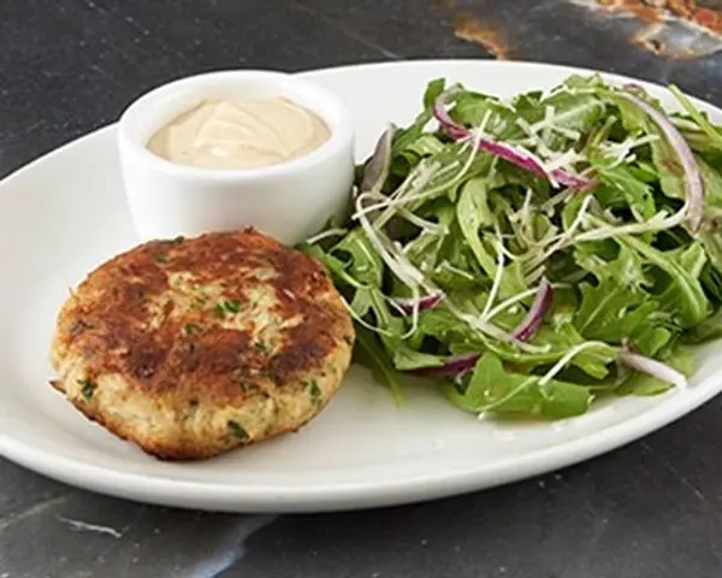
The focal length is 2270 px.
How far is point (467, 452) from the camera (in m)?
0.588
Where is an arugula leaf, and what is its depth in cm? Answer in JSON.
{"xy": [519, 393], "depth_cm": 59.7}
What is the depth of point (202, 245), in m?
0.634
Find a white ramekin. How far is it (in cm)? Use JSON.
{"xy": [234, 190], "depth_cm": 65.5}
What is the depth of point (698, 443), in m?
0.618
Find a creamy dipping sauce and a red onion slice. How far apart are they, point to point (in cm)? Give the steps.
Creamy dipping sauce: at (241, 134), depth ≈ 67.1 cm
Red onion slice: at (502, 147), depth ≈ 65.8 cm
Difference across the image ≈ 7.7 cm
Depth difference = 67.1 - 65.8 = 1.3 cm
Distance = sqrt(difference across the image^2 + depth difference^2) = sqrt(7.7^2 + 1.3^2) = 7.8 cm
